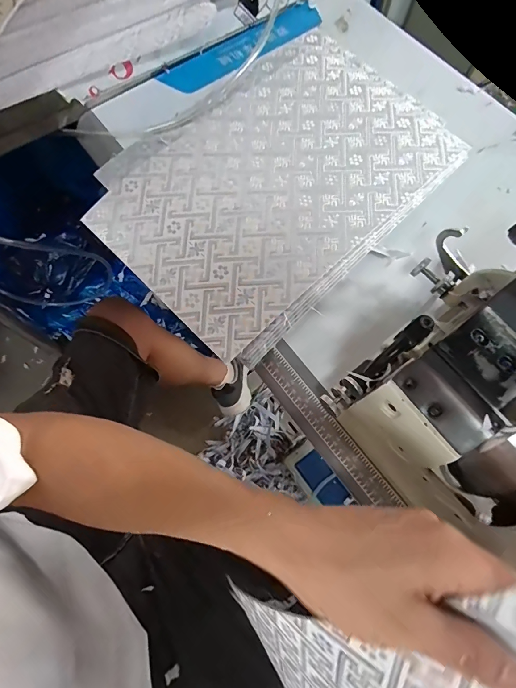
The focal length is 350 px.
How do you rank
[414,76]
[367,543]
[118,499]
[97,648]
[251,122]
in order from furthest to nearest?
[414,76]
[251,122]
[97,648]
[118,499]
[367,543]

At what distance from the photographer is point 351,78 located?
49.0 centimetres

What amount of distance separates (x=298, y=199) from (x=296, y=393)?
0.774ft

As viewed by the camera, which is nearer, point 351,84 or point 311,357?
point 311,357

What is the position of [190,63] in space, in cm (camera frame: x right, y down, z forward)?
(-10.2, -42.8, 53.6)

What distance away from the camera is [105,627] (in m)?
0.345

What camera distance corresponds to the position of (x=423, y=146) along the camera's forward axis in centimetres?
45.2

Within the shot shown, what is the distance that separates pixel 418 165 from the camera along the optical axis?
442 millimetres

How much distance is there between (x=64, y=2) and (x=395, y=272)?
19.31 inches

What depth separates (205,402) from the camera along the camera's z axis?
106.6 centimetres

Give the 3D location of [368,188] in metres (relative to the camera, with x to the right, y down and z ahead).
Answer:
(0.137, -0.191, 0.433)

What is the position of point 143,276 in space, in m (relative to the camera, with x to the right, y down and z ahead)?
(-0.134, -0.080, 0.415)

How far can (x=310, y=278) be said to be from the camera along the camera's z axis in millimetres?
397

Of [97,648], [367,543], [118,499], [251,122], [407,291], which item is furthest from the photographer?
[251,122]

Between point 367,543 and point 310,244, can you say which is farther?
point 310,244

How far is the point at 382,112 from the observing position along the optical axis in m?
0.471

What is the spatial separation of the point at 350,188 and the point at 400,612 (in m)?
0.419

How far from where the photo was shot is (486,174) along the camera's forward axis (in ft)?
1.516

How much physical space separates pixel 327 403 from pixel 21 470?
0.820 ft

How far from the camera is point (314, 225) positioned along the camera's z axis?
1.369 ft

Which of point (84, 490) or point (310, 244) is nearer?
point (84, 490)

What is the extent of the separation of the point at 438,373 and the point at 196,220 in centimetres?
31.5

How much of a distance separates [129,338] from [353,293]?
379 mm
